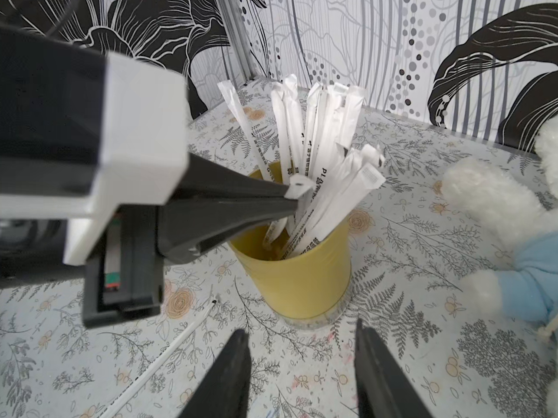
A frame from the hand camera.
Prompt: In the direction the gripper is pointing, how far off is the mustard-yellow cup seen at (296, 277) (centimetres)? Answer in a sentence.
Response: Moving straight along its axis, the tool tip reaches the level of the mustard-yellow cup seen at (296, 277) after 12.2 cm.

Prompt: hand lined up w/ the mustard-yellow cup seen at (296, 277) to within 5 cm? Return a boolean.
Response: False

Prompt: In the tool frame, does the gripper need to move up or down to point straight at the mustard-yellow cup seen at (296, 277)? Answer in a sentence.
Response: In gripper coordinates, pointing straight at the mustard-yellow cup seen at (296, 277) requires the gripper to move down.

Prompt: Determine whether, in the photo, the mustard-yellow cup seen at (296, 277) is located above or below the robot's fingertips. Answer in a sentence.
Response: In the photo, the mustard-yellow cup seen at (296, 277) is above the robot's fingertips.

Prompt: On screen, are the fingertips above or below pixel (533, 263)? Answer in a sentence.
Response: The fingertips appear below pixel (533, 263) in the photo.

